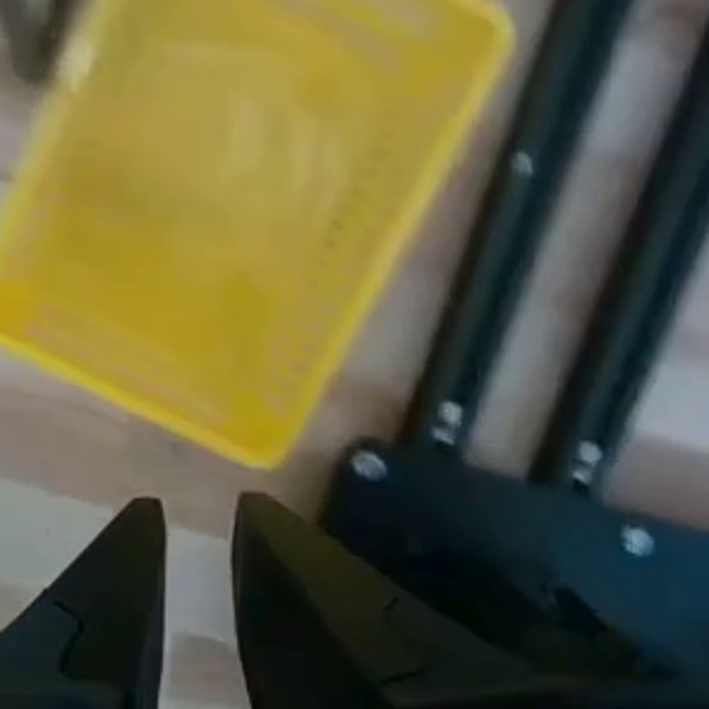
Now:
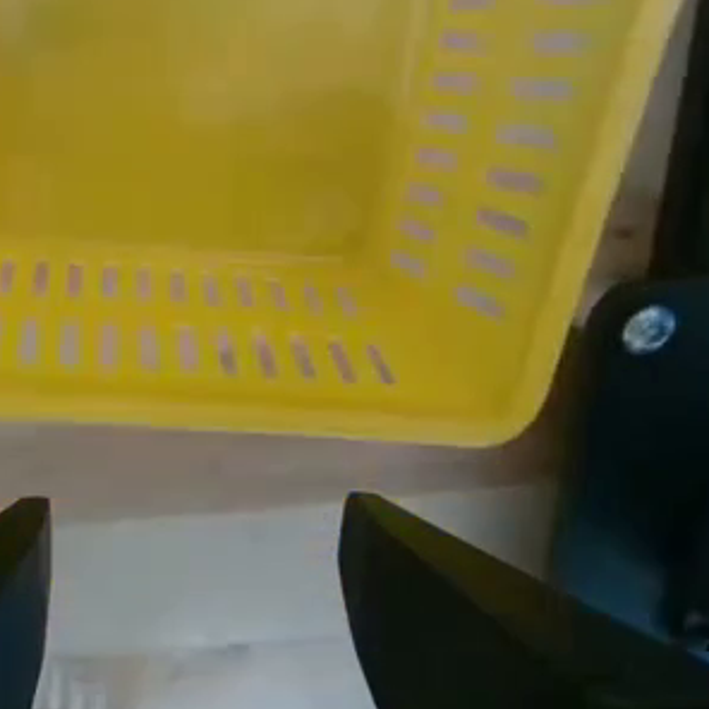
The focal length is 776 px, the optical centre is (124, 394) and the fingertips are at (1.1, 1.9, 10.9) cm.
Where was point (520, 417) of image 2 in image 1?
[268, 461]
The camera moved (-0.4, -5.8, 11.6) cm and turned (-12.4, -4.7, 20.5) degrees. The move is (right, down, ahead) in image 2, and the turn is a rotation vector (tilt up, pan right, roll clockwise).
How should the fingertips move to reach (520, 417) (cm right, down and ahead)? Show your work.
In image 1: (268, 461)
Lens distortion: small
Without the rotation = (268, 461) rotated by (12.4, 4.7, -20.5) degrees = (321, 227)
Disparity in x = 321 - 520 = -199 px
Pixels from centre = 321 - 124 = 197 px
Depth = (focal length * move right - pixels from centre * move ahead) / disparity = (776 * (-0.4) - 197 * 11.6) / (-199) = (-310.4 - 2285.2) / (-199) = -2595.6 / (-199) = 13.0 cm
Right of the camera = (x - centre x) * depth / focal length = (520 - 124) * 13.0 / 776 = 6.6 cm
Down from the camera = (y - centre y) * depth / focal length = (417 - 394) * 13.0 / 776 = 0.4 cm
Offset = (right, down, depth) - fingertips = (6.6, 0.4, 13.0) - (1.1, 1.9, 10.9) = (5.5, -1.5, 2.1) cm
Would the fingertips close on that exact spot? no
